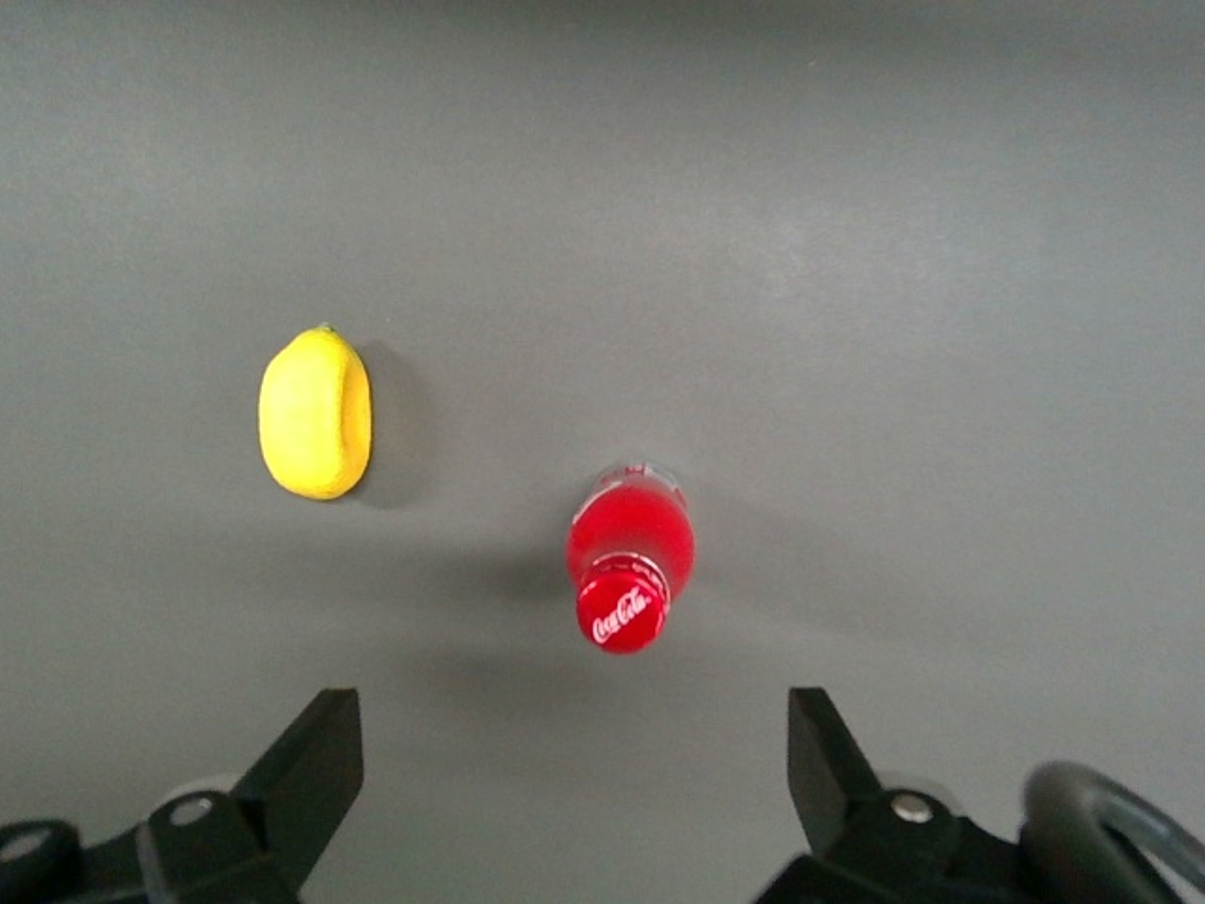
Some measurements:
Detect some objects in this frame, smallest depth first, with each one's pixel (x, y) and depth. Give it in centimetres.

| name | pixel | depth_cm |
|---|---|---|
| red coca-cola bottle | [631, 545] | 23.3 |
| yellow fruit | [315, 398] | 34.4 |

